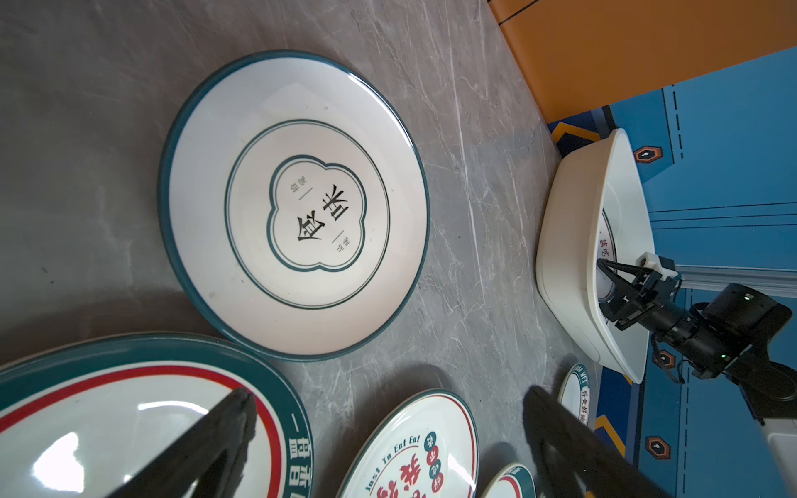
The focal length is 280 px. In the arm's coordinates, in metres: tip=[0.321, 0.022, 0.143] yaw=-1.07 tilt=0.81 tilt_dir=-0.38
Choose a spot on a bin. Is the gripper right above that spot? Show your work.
Bin: pixel (569, 258)
Going straight down, the gripper lands at: (273, 330)
Offset right in the image ≈ 0.398 m
Offset up in the image ≈ 0.036 m
Image right, in the arm's axes = (cos(yaw), sin(yaw)) = (cos(-1.07), sin(-1.07)) = (0.480, -0.877)
Image up, in the arm's axes = (-sin(yaw), cos(yaw)) = (0.877, 0.480)
Move = offset right × image right + offset up × image up = 0.398 × (0.480, -0.877) + 0.036 × (0.877, 0.480) = (0.223, -0.332) m
Goal = tip + move = (0.321, 0.022) + (0.223, -0.332) = (0.544, -0.310) m
Distance to move = √(0.223² + (-0.332)²) = 0.400 m
Lined up (within 0.02 m)? 0.400 ≥ 0.02, so no
